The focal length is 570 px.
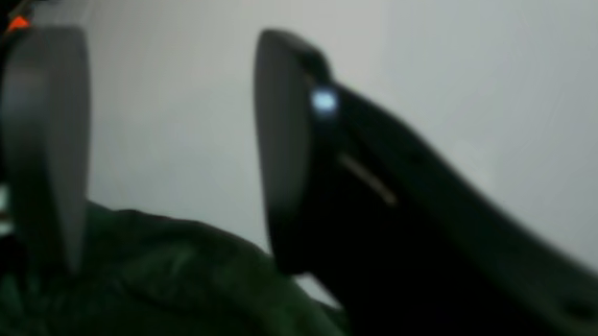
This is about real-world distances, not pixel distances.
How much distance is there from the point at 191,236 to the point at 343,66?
0.113m

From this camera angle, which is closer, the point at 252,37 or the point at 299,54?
the point at 299,54

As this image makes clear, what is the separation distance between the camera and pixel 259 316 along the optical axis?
24.5 centimetres

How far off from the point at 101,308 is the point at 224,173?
0.324 ft

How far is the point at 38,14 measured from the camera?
0.563 meters

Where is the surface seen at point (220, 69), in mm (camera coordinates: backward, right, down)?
(-341, -47, -59)

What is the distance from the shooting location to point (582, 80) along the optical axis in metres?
0.224

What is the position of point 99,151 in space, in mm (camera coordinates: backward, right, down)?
(-378, -137, -10)

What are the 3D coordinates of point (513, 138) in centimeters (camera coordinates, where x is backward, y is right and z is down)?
(-22.8, 7.5, -1.2)

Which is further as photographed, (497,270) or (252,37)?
(252,37)

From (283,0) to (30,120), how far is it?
27.7cm

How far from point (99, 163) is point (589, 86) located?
277mm

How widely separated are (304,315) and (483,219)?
0.169 meters

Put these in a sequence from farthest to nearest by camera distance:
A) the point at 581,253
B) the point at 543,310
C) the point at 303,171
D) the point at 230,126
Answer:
the point at 230,126, the point at 581,253, the point at 303,171, the point at 543,310

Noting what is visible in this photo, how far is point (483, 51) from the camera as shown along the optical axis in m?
0.250

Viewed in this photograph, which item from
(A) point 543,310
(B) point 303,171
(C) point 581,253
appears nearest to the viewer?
(A) point 543,310

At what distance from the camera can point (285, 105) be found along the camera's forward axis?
96mm

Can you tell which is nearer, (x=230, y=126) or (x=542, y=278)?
(x=542, y=278)

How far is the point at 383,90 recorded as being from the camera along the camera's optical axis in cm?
26.9

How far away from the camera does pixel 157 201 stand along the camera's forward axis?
32.2 cm

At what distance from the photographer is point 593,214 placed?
0.671 feet

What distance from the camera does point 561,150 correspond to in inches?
8.58

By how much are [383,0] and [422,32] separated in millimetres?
33
